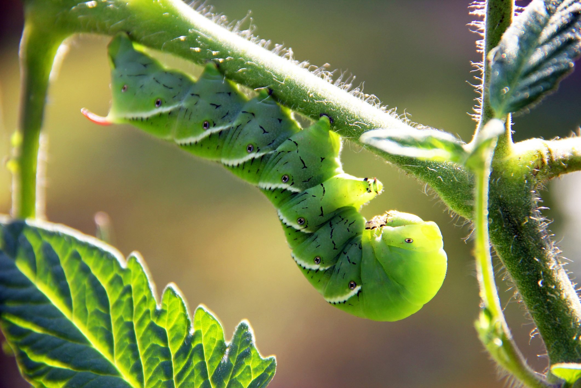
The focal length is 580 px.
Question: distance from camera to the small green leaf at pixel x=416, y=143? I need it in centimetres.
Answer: That's 9 cm.

